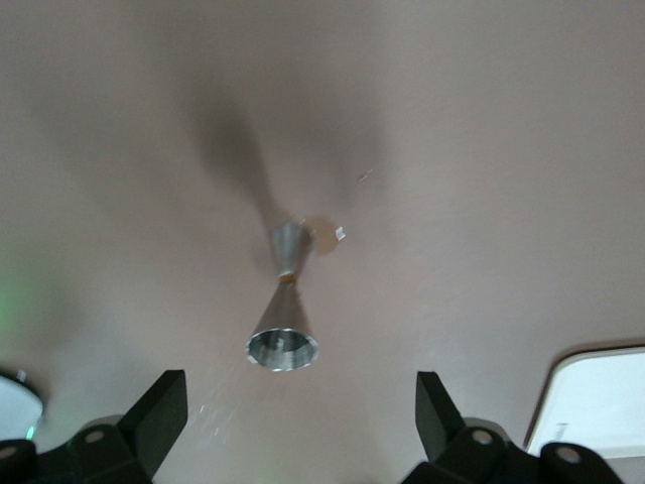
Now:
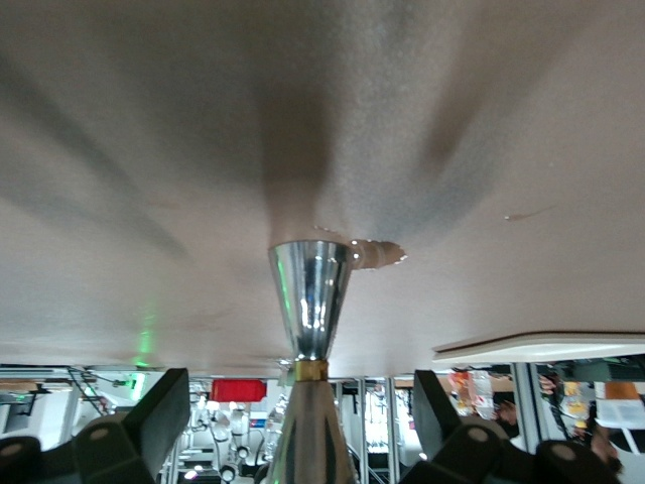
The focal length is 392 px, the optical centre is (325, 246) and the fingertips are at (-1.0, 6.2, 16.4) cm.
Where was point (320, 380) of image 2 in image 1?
[288, 283]
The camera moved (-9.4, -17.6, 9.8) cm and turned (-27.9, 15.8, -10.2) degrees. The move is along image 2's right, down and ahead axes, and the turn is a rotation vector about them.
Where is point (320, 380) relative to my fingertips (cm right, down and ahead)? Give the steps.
Match in image 1: (288, 283)
Lens distortion: small
Without the rotation = (288, 283) rotated by (27.9, -15.8, 10.2) degrees = (175, 59)
Shift in y = 59 - 380 = -321 px
Pixels from centre = 59 - 246 = -187 px
Depth = (focal length * move down - pixels from centre * move ahead) / shift = (392 * (-17.6) - (-187) * 9.8) / (-321) = (-6899.2 - (-1832.6)) / (-321) = -5066.6 / (-321) = 15.8 cm
Right of the camera = (x - centre x) * depth / focal length = (320 - 325) * 15.8 / 392 = -0.2 cm
Down from the camera = (y - centre y) * depth / focal length = (380 - 246) * 15.8 / 392 = 5.4 cm
Offset = (right, down, depth) - fingertips = (-0.2, 5.4, 15.8) - (-1.0, 6.2, 16.4) = (0.8, -0.8, -0.6) cm
Would the fingertips close on that exact spot? yes
